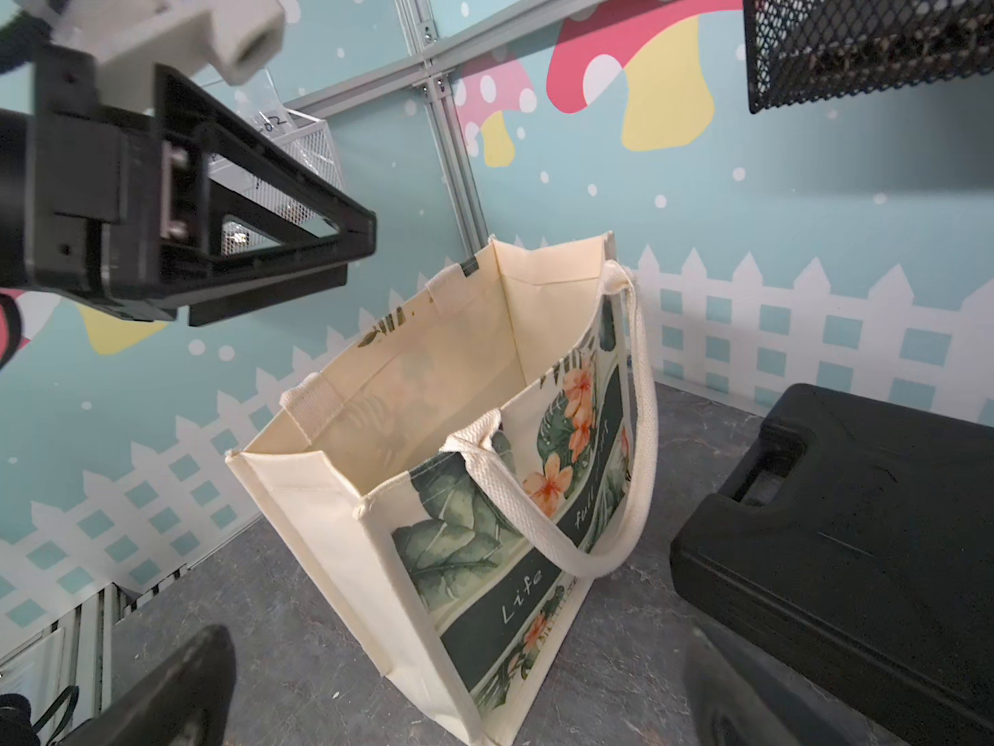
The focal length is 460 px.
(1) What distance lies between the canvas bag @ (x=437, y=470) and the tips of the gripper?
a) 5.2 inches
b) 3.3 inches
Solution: a) 5.2 inches
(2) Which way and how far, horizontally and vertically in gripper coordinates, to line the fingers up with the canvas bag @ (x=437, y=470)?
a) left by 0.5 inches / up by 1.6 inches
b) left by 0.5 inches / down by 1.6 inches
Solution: b) left by 0.5 inches / down by 1.6 inches
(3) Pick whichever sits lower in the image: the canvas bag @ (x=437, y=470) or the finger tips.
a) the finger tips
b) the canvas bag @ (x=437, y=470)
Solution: a) the finger tips
